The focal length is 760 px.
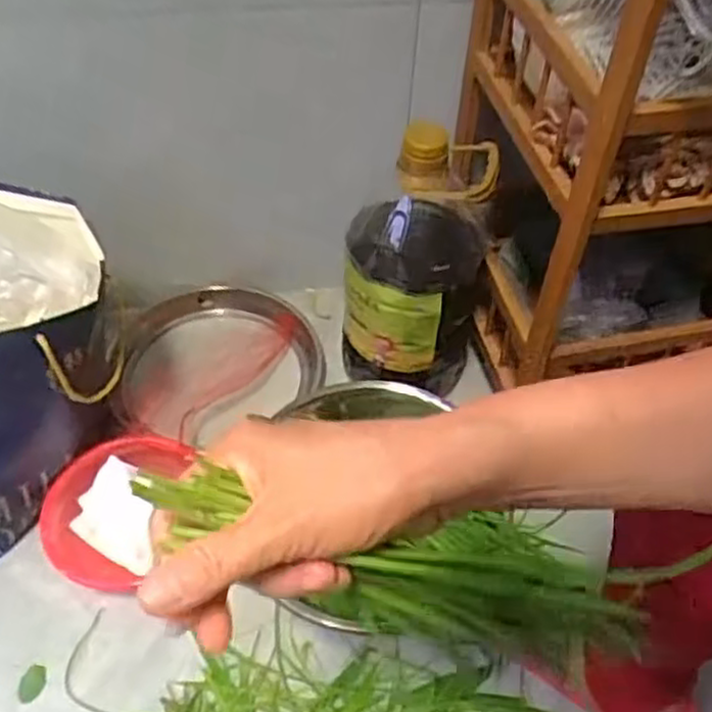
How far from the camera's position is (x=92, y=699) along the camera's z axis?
2.409ft

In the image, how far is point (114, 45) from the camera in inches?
33.95

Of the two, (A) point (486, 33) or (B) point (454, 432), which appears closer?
(B) point (454, 432)

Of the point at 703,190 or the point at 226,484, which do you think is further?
the point at 703,190

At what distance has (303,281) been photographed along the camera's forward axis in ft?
4.737

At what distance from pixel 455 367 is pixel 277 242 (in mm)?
488

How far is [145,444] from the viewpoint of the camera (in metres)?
0.868

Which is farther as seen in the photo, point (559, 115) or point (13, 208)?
point (13, 208)

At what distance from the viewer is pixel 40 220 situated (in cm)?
77.2

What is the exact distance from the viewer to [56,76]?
0.904 meters

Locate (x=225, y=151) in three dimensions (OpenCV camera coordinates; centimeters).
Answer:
(-18.6, -29.3, 109.9)

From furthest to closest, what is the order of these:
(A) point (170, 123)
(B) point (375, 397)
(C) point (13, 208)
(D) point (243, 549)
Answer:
(A) point (170, 123) > (B) point (375, 397) > (C) point (13, 208) > (D) point (243, 549)

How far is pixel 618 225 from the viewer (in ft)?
2.164

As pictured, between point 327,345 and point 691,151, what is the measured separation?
55.0 cm

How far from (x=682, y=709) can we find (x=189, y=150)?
0.918 metres

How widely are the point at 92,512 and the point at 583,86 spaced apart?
667mm

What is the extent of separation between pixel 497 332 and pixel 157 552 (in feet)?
2.309

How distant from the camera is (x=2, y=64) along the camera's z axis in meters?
0.870

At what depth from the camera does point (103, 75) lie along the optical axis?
2.998 ft

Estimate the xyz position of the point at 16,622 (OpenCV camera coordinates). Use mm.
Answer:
(-340, 268, 786)

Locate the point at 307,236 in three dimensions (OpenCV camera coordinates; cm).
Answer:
(-8.2, -20.7, 132.1)

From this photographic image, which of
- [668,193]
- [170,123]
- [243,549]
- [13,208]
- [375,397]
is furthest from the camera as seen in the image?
[170,123]

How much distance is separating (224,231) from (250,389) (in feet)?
1.382
